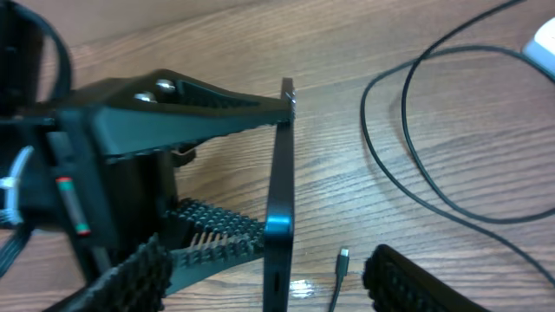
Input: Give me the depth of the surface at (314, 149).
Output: 343 mm.
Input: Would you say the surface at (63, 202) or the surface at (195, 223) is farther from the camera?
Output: The surface at (195, 223).
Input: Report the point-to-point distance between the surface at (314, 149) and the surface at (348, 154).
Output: 40 mm.
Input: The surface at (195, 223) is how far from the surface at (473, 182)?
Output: 290 mm.
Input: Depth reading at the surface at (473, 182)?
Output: 299 mm.
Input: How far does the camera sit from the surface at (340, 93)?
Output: 356 mm.
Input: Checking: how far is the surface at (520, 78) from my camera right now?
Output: 318 mm.
